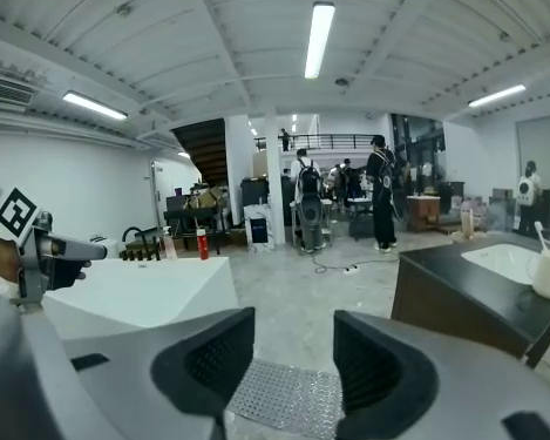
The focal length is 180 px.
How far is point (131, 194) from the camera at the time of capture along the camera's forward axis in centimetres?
390.1

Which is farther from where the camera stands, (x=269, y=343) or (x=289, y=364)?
(x=269, y=343)

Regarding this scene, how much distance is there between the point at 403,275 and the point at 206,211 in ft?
9.766

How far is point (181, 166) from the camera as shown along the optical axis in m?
5.563

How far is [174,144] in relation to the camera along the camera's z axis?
14.523 ft

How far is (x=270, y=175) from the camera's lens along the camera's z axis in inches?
127.57

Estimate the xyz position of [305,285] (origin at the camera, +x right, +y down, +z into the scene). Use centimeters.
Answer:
(31.6, 70.1, 178.5)

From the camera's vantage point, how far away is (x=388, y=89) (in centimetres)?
253.4

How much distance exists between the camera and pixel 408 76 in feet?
6.504

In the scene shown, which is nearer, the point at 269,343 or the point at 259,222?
the point at 269,343

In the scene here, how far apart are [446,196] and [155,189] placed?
8.123m

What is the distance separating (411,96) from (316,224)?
341.0 centimetres

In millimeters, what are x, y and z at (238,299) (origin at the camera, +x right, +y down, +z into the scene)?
(-366, 776, 1635)

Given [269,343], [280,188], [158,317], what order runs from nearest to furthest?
[158,317], [269,343], [280,188]

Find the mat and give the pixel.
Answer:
[289, 396]

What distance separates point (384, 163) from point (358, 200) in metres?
0.931

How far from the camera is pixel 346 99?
2.920 metres

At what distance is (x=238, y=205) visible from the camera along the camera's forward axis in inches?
148.08
